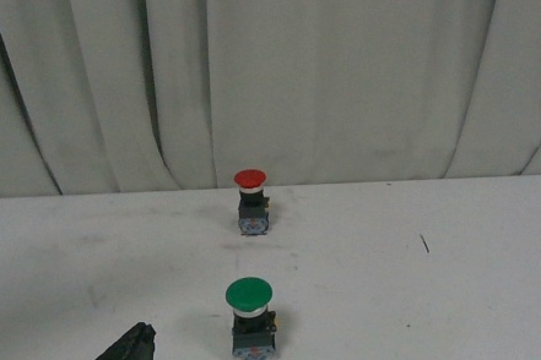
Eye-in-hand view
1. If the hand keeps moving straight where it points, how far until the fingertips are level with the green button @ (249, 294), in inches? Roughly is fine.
Around 9 inches.
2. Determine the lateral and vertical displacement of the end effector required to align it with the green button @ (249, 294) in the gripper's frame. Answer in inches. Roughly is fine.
Left: 2 inches, down: 7 inches.
